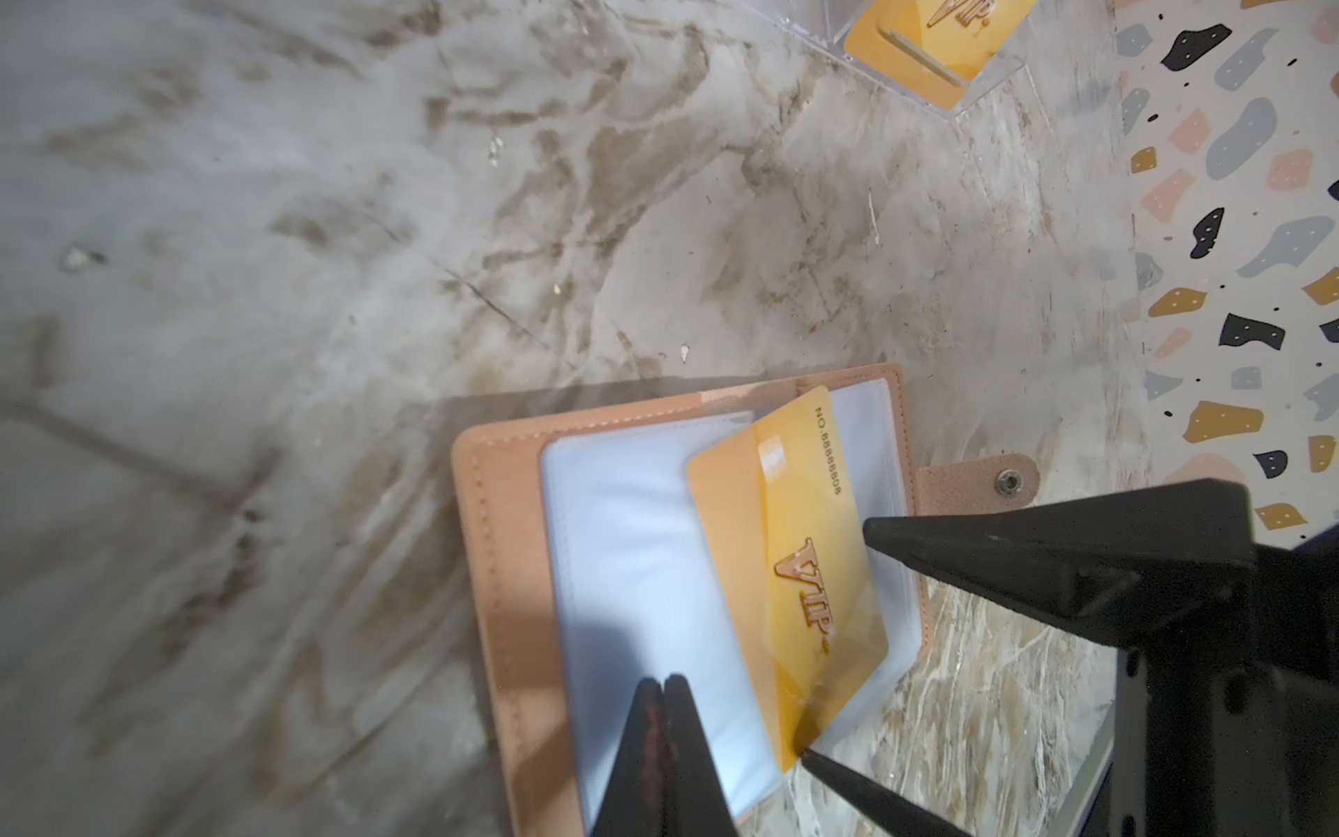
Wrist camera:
**The gold card at <769, 483> — how long is it in centimeters? Number only.**
8.3

